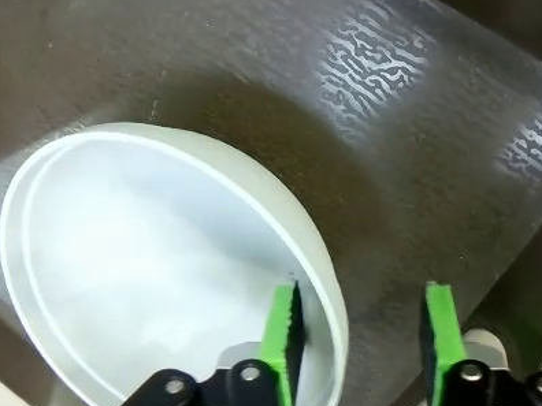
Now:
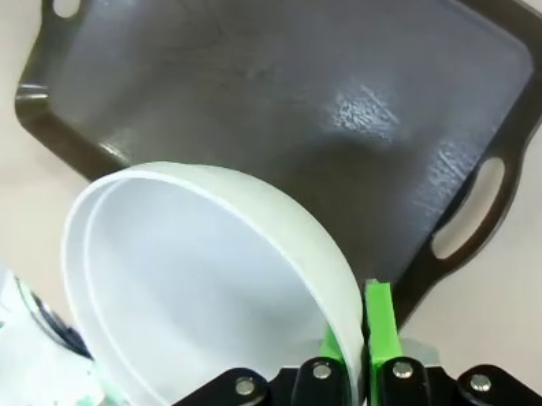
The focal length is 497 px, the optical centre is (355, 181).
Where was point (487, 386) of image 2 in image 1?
on the gripper
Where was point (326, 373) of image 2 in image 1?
on the gripper
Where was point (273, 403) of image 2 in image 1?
on the gripper
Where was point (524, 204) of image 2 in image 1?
out of view
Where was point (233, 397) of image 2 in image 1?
on the gripper
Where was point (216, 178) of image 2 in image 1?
moved
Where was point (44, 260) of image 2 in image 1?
out of view
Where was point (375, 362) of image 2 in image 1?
on the gripper
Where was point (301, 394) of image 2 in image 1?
on the gripper
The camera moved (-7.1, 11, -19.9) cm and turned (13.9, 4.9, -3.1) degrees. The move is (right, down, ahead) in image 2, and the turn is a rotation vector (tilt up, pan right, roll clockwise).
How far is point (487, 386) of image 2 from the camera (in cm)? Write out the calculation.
In image 1: it moves with the camera, so can't triangulate
Depth by eye ≈ 10.3 cm
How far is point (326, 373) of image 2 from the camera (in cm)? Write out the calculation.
In image 1: it moves with the camera, so can't triangulate
Depth by eye ≈ 10.6 cm
